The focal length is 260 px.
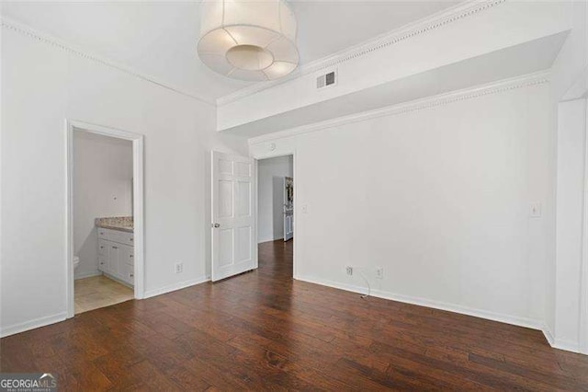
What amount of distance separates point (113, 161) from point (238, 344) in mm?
4207

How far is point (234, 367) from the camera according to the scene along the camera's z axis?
6.36 feet

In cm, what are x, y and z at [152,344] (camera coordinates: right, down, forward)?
(-123, 129, 225)

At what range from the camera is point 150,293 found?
3330 millimetres

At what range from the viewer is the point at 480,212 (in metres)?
2.74

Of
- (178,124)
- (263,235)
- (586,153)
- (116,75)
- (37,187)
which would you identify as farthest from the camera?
(263,235)

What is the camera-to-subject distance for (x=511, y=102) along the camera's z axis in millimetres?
2588

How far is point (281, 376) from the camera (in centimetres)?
183

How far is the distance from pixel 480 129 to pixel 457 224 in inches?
40.8

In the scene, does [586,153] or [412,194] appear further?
[412,194]

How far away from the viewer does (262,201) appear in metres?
7.62

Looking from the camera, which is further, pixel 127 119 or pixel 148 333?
pixel 127 119

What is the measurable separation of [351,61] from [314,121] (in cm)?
114

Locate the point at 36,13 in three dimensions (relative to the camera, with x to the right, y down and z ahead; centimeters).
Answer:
(-226, -160, 227)

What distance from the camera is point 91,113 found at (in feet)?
9.44

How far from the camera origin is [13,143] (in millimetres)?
2363

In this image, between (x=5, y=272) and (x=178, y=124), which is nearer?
(x=5, y=272)

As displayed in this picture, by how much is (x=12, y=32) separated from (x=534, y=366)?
5.19 metres

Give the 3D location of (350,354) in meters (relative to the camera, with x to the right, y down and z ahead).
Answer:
(0.46, 1.28, 2.09)

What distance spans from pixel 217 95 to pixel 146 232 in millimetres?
2219

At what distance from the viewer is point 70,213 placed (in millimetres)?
2699

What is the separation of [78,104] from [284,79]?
230 cm

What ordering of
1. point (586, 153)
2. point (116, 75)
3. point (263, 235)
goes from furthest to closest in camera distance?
point (263, 235) > point (116, 75) > point (586, 153)
